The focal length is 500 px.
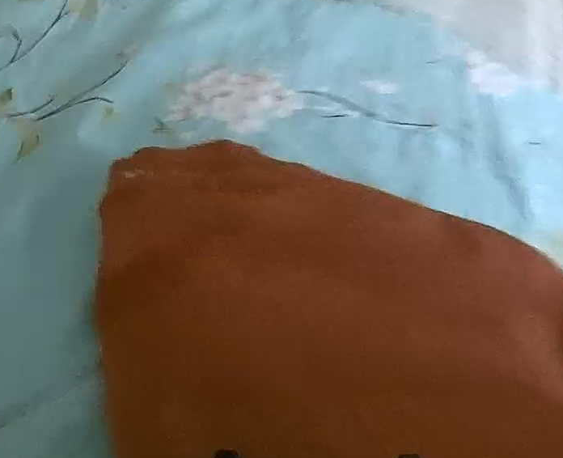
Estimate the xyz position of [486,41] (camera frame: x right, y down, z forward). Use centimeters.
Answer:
(17.8, -17.9, 40.7)

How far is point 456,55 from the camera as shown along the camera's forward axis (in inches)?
15.36

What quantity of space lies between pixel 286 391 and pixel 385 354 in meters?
0.039

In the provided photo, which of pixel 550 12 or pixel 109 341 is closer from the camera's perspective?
pixel 109 341

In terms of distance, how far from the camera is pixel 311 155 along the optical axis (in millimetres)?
269

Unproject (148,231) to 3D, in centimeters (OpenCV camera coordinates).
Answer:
(-4.7, 0.0, 17.4)

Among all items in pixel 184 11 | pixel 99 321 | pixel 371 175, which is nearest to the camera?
pixel 99 321

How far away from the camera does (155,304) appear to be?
0.511 feet

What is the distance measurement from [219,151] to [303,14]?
19.8cm

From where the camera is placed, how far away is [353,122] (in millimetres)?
299

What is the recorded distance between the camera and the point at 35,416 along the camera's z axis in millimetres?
143

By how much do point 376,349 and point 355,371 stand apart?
0.042ft

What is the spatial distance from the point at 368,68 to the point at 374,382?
0.829 ft

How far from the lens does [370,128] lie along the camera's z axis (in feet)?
0.989

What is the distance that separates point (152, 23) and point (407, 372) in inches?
10.64

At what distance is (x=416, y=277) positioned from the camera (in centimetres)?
19.2

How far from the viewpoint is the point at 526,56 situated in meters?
0.412

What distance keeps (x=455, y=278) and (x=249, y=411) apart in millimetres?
109

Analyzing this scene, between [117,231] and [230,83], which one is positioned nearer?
[117,231]

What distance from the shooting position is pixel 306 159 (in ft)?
0.875

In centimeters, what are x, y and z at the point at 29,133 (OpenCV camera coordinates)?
(-12.3, -5.2, 22.3)

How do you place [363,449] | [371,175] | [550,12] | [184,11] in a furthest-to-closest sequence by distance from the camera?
1. [550,12]
2. [184,11]
3. [371,175]
4. [363,449]
